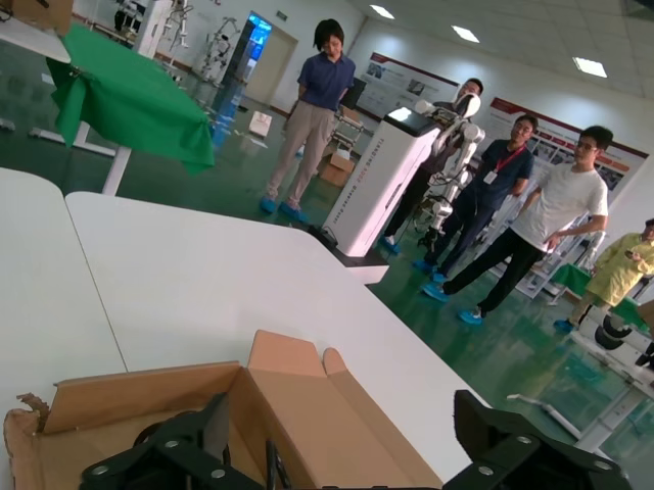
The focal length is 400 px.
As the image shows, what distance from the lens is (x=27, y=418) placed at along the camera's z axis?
28.7cm

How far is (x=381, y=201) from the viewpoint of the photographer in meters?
2.043

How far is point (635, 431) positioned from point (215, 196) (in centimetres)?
302.7

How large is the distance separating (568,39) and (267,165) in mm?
3280

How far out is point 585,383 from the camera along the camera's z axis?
2766 mm

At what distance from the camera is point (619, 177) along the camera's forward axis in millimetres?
4095

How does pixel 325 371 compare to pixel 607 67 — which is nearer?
pixel 325 371

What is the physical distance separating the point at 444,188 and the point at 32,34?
202.5cm

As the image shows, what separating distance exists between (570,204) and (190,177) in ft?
8.077

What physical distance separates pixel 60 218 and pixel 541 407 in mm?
2325

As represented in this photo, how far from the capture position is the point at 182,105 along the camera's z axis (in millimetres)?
1641

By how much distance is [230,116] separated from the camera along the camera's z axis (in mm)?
4770

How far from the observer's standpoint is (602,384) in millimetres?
2918

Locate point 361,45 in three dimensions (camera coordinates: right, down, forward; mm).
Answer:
(428, -2672, 5261)

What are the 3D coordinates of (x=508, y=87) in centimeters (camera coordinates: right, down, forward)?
(221.5, -197.8, 489.9)

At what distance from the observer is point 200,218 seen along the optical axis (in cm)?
77.5

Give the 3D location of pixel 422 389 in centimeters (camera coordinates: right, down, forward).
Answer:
(14.8, 22.5, 63.2)

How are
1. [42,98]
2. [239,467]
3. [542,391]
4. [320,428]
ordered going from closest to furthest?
[239,467] < [320,428] < [542,391] < [42,98]

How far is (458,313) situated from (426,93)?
10.829ft

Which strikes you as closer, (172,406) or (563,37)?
(172,406)

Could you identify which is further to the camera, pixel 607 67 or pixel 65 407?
pixel 607 67

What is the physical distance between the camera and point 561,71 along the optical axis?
4.621 metres

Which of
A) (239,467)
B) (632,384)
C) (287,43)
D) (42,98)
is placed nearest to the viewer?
(239,467)
